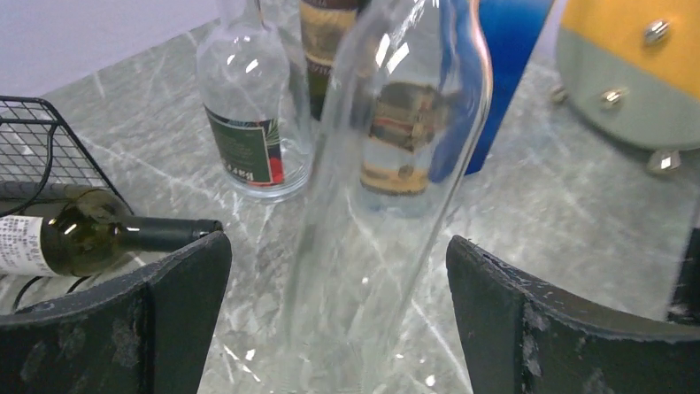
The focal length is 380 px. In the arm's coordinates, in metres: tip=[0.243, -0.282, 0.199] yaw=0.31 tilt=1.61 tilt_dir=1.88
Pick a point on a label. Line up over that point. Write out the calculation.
Label: pixel (248, 142)
Spot straight below the gripper: (334, 383)
Error right in the picture ≈ -0.081 m
Error up in the picture ≈ 0.161 m
Picture right, in the arm's axes = (cos(yaw), sin(yaw)) = (cos(0.31), sin(0.31)) = (0.952, 0.305)
Picture up, in the arm's axes = (-sin(yaw), cos(yaw)) = (-0.305, 0.952)
Move = error right × picture right + error up × picture up = -0.081 × (0.952, 0.305) + 0.161 × (-0.305, 0.952) = (-0.126, 0.129) m
Target = tip + move = (0.243, -0.282) + (-0.126, 0.129) = (0.117, -0.153) m
Length of the move = √((-0.126)² + 0.129²) = 0.180 m
Lined up to begin with (within 0.02 m)? 0.180 ≥ 0.02, so no
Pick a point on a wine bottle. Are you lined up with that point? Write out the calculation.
Wine bottle: pixel (331, 1)
Spot straight below the gripper: (334, 383)
Error right in the picture ≈ -0.017 m
Error up in the picture ≈ 0.283 m
Picture right, in the arm's axes = (cos(yaw), sin(yaw)) = (cos(0.31), sin(0.31)) = (0.952, 0.305)
Picture up, in the arm's axes = (-sin(yaw), cos(yaw)) = (-0.305, 0.952)
Move = error right × picture right + error up × picture up = -0.017 × (0.952, 0.305) + 0.283 × (-0.305, 0.952) = (-0.102, 0.264) m
Target = tip + move = (0.243, -0.282) + (-0.102, 0.264) = (0.141, -0.018) m
Length of the move = √((-0.102)² + 0.264²) = 0.283 m
Lined up (within 0.02 m)? 0.283 ≥ 0.02, so no
